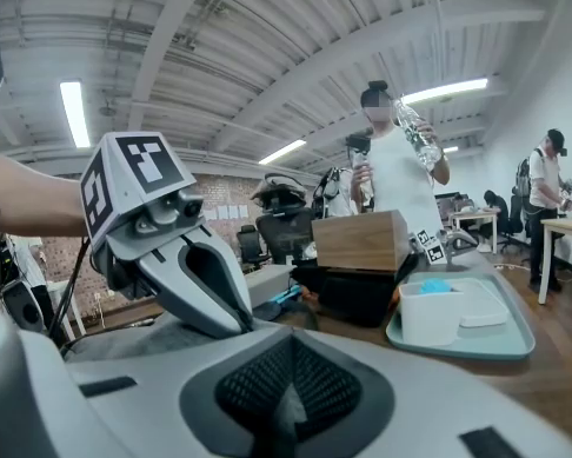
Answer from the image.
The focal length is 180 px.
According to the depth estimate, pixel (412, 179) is 0.74 metres from the camera.
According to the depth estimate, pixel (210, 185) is 3.74 metres from the camera.
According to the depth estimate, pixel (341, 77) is 2.13 metres from the camera.
